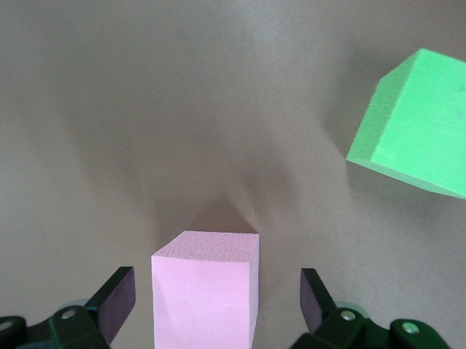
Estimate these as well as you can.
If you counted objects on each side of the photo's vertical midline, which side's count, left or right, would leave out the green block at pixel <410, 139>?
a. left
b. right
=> a
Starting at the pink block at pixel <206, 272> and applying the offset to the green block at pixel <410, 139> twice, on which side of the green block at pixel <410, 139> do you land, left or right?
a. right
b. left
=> a
